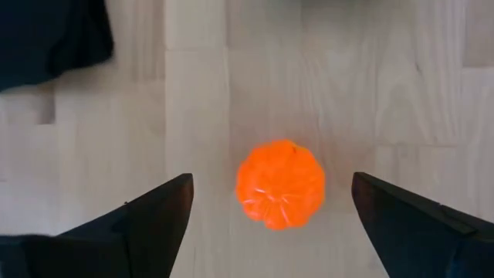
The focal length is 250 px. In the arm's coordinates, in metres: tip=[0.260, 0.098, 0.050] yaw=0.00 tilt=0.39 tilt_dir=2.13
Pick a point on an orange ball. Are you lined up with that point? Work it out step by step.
Orange ball: at (279, 184)
Where the gripper would land: (277, 173)
Gap right in the picture ≈ 0.001 m
Gap up in the picture ≈ -0.005 m
Picture right, in the arm's axes = (cos(yaw), sin(yaw)) = (cos(0.00), sin(0.00)) = (1.000, 0.000)
Picture up, in the arm's axes = (-sin(yaw), cos(yaw)) = (0.000, 1.000)
Move = gap right * picture right + gap up * picture up = 0.001 * (1.000, 0.000) + (-0.005) * (0.000, 1.000) = (0.001, -0.005) m
Goal = tip + move = (0.260, 0.098) + (0.001, -0.005) = (0.261, 0.093) m
Distance to move = sqrt(0.001^2 + (-0.005)^2) = 0.005 m
Lined up (within 0.02 m)? 0.005 < 0.02, so yes
